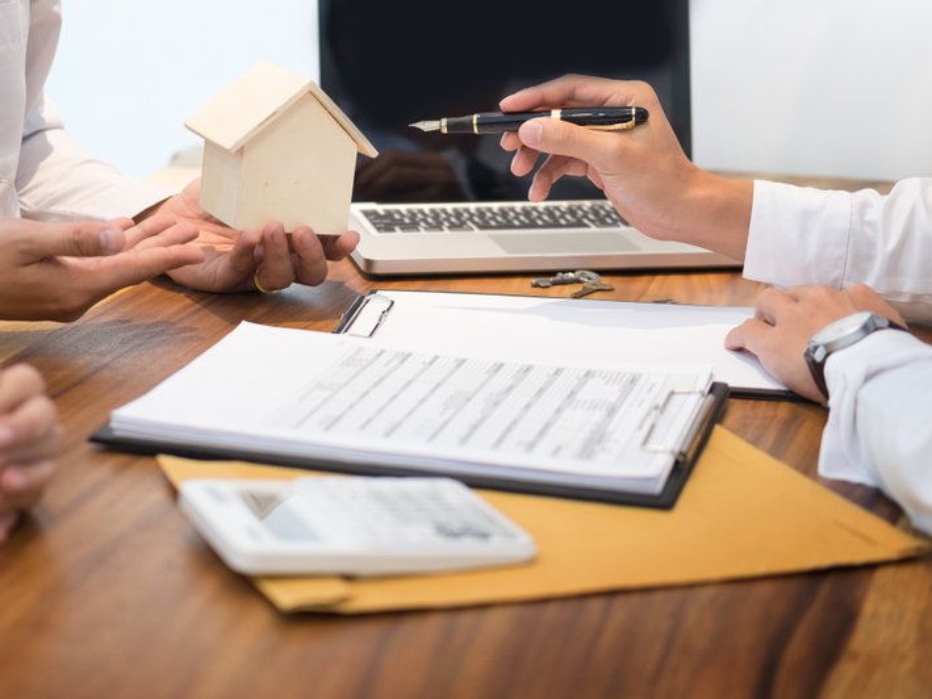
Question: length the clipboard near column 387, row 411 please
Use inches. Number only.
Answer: 11.5

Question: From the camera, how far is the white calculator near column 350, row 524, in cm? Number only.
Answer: 80.5

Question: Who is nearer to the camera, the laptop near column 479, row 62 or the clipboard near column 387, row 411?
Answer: clipboard

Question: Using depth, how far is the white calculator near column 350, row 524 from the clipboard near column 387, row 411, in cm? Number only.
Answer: 12.2

